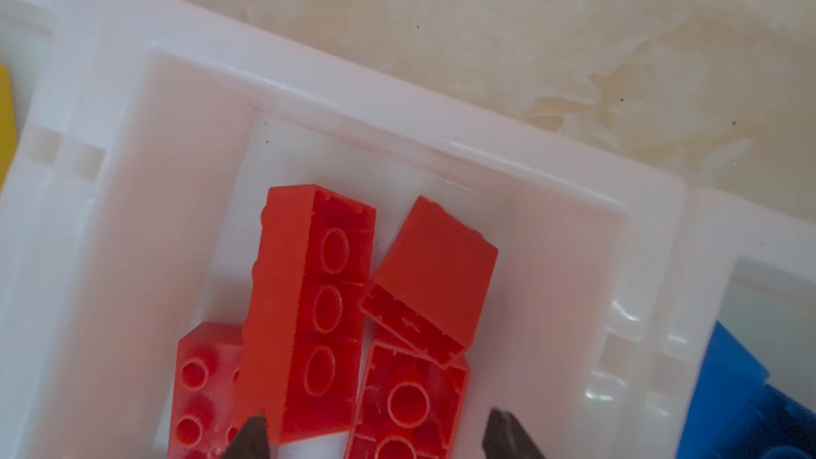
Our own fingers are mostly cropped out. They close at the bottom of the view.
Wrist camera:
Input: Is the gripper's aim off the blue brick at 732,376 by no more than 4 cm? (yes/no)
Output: No.
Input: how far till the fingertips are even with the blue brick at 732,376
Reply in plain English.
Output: Ignoring sideways offset, the blue brick at 732,376 is ahead of the fingertips along the gripper's axis by 3.4 cm.
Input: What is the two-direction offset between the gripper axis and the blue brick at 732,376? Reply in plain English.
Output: To center the blue brick at 732,376 on the tool axis, the gripper moves 10.3 cm to the right and 2.3 cm down.
